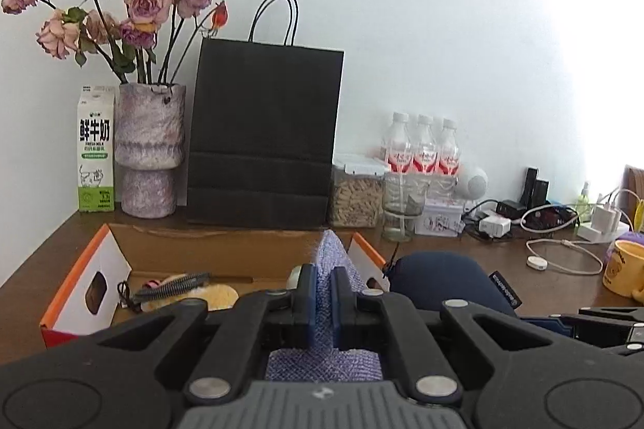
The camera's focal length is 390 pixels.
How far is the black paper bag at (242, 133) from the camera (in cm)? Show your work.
True span ~ 24.8 cm
Edges: (191, 128), (333, 142)
Span in pixels = sqrt((333 - 191)**2 + (142 - 128)**2) = 143 px
Distance = focal length * true span / span in pixels = 390 * 24.8 / 143 = 67.6 cm
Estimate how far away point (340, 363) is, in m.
0.125
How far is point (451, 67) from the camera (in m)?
0.813
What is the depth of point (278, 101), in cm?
65.5
